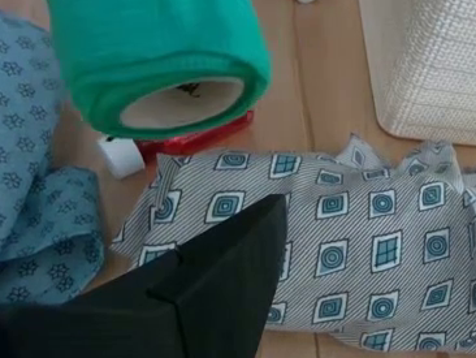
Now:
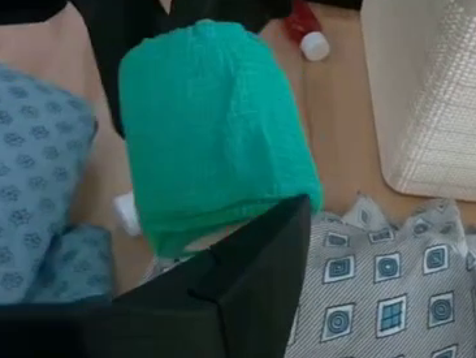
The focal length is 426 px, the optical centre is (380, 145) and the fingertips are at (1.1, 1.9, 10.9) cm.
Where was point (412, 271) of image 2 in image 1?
[408, 207]
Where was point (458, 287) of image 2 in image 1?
[454, 223]
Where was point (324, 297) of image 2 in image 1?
[317, 232]
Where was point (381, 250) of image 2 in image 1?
[376, 187]
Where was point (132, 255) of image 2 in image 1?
[119, 197]
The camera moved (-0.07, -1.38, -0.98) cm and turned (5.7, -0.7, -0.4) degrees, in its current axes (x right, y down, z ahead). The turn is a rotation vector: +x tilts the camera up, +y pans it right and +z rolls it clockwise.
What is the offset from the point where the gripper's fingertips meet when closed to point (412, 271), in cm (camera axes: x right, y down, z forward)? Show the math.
Same point in image 1: (408, 207)
Lens distortion: small
Corrected for the turn = (408, 207) rotated by (-5.7, 0.7, 0.4) degrees = (413, 251)
Parallax in y = 251 − 271 = -20 px
Pixels from centre = 251 − 145 = 106 px
Depth = (focal length × move down − pixels from centre × move ahead) ÷ parallax = (426 × (-1.38) − 106 × (-0.98)) ÷ (-20) = (-587.88 − (-103.88)) ÷ (-20) = -484 ÷ (-20) = 24.2 cm
Right of the camera = (x − centre x) × depth ÷ focal length = (412 − 380) × 24.2 ÷ 426 = 1.8 cm
Down from the camera = (y − centre y) × depth ÷ focal length = (271 − 145) × 24.2 ÷ 426 = 7.2 cm
Offset = (right, down, depth) − fingertips = (1.8, 7.2, 24.2) − (1.1, 1.9, 10.9) = (0.7, 5.3, 13.3) cm
Between the fingers? no
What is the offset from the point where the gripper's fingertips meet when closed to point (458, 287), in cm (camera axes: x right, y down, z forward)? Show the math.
Same point in image 1: (454, 223)
Lens distortion: small
Corrected for the turn = (454, 223) rotated by (-5.7, 0.7, 0.4) degrees = (460, 269)
Parallax in y = 269 − 287 = -18 px
Pixels from centre = 269 − 145 = 124 px
Depth = (focal length × move down − pixels from centre × move ahead) ÷ parallax = (426 × (-1.38) − 124 × (-0.98)) ÷ (-18) = (-587.88 − (-121.52)) ÷ (-18) = -466.36 ÷ (-18) = 25.9 cm
Right of the camera = (x − centre x) × depth ÷ focal length = (458 − 380) × 25.9 ÷ 426 = 4.7 cm
Down from the camera = (y − centre y) × depth ÷ focal length = (287 − 145) × 25.9 ÷ 426 = 8.6 cm
Offset = (right, down, depth) − fingertips = (4.7, 8.6, 25.9) − (1.1, 1.9, 10.9) = (3.6, 6.7, 15.0) cm
Between the fingers? no
